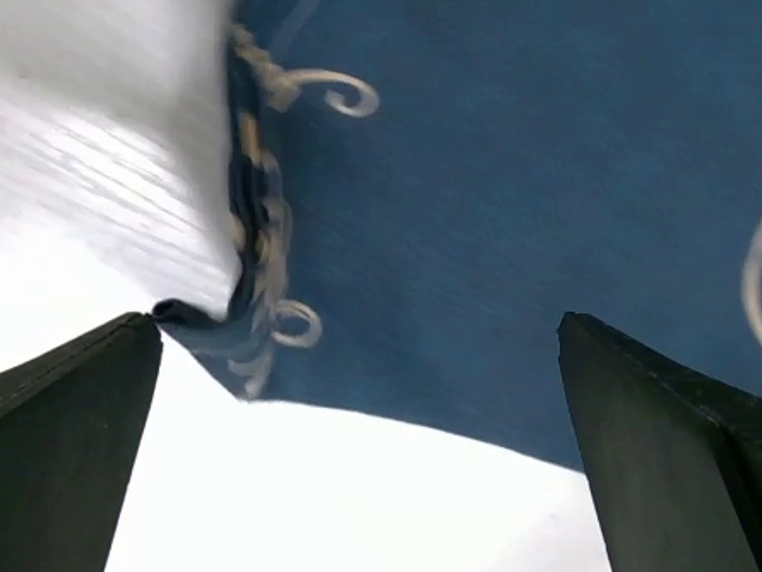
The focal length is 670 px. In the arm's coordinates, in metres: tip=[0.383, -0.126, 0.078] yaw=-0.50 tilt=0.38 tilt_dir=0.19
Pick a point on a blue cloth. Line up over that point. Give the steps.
Blue cloth: at (596, 72)
Spot straight below the gripper: (303, 195)
Offset right in the picture ≈ 0.089 m
Offset up in the picture ≈ 0.026 m
Picture right, in the arm's axes = (cos(yaw), sin(yaw)) = (cos(-0.50), sin(-0.50)) = (0.878, -0.479)
Picture up, in the arm's axes = (-sin(yaw), cos(yaw)) = (0.479, 0.878)
Move = offset right × picture right + offset up × picture up = 0.089 × (0.878, -0.479) + 0.026 × (0.479, 0.878) = (0.091, -0.020) m
Target = tip + move = (0.383, -0.126) + (0.091, -0.020) = (0.474, -0.146) m
Length of the move = √(0.091² + (-0.020)²) = 0.093 m
Lined up before the move (within 0.02 m)? 0.093 ≥ 0.02, so no
